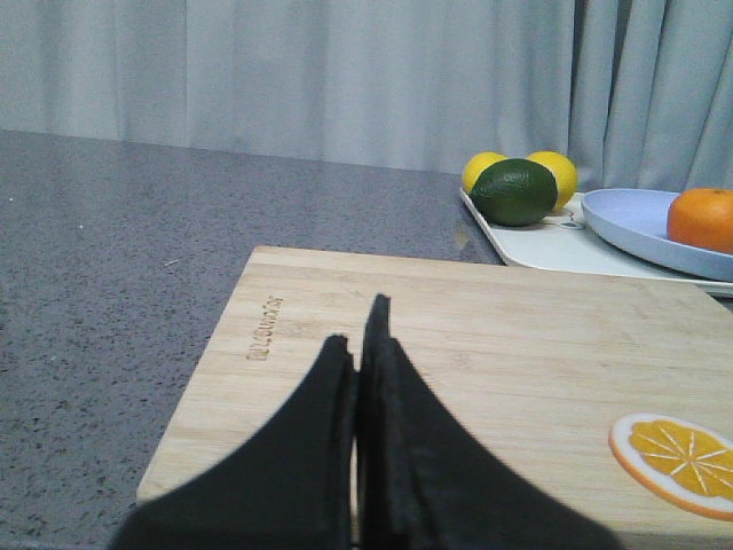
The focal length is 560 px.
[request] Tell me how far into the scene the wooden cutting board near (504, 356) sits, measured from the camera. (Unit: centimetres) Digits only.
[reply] 29.4
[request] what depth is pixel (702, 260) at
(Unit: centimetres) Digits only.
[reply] 44.8
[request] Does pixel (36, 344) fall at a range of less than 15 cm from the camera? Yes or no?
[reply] no
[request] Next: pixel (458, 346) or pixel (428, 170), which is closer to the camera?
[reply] pixel (458, 346)
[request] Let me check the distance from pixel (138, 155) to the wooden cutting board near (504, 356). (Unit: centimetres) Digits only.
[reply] 57.3
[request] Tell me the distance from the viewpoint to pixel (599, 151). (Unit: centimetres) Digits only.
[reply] 78.5
